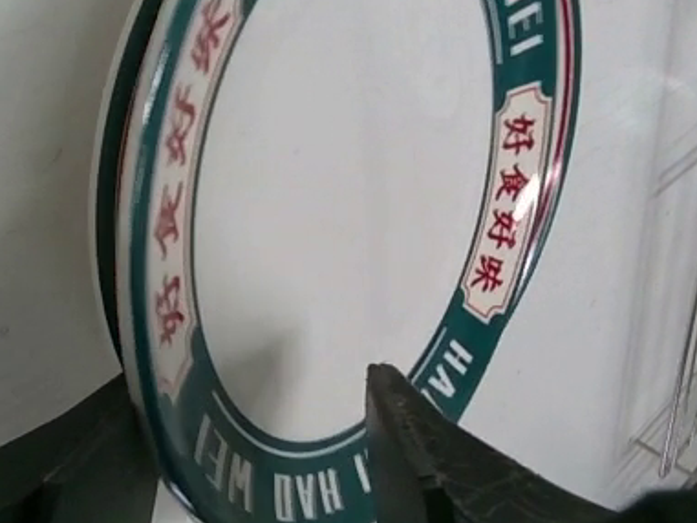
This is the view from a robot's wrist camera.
> At what distance from the camera does the plate at [350, 145] appear? Round it.
19cm.
> how much left or right till im lined up with the plate at [350, 145]
Round it.
Right by 2cm.
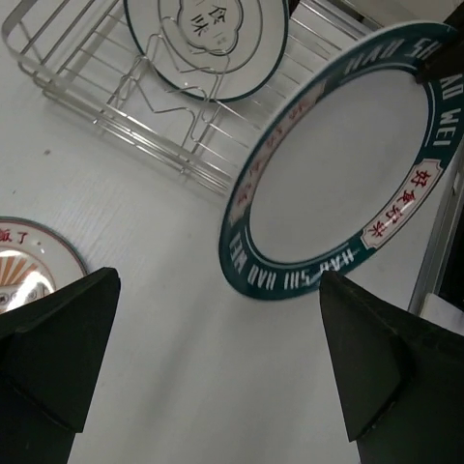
> At what distance from the camera does the plate at [221, 48] appear? Round it.
42cm.
> how much left or right till im lined up with the rack at [75, 48]
Round it.
Left by 18cm.
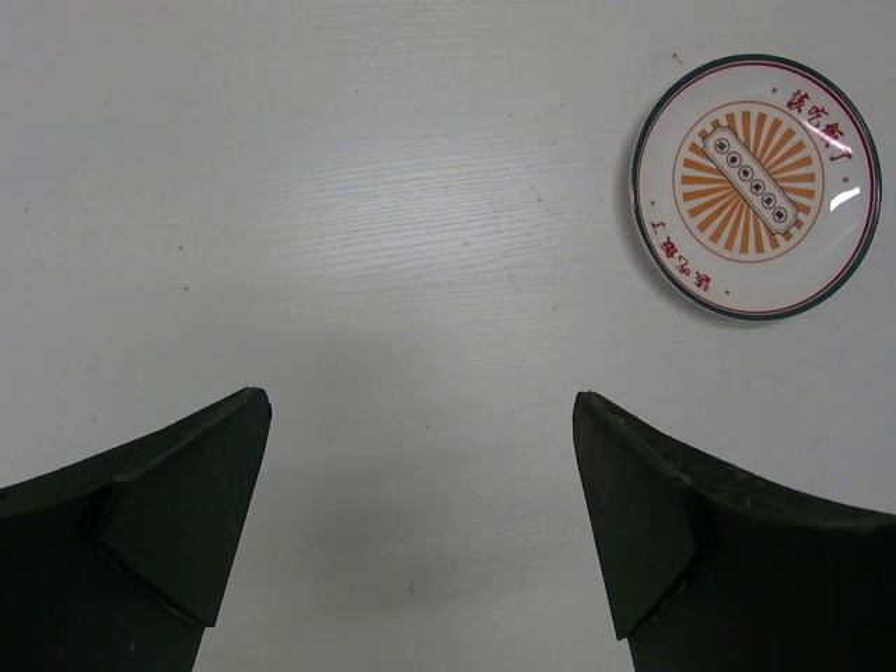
> At what distance from the camera does the plate at [758, 167] appear? Round it.
38cm.
> how much left or right till im lined up with the plate at [758, 167]
Round it.
Right by 23cm.
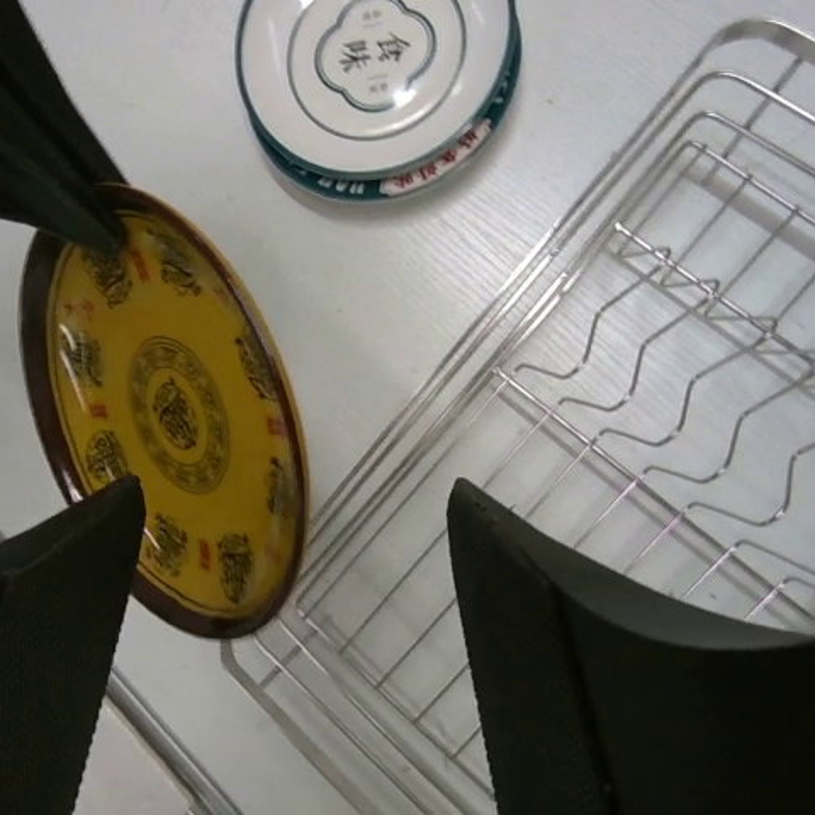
> At what distance from the camera does the white plate at [359, 89] appear? Round it.
44cm.
> how much left or right till im lined up with the white plate at [359, 89]
Round it.
Right by 3cm.
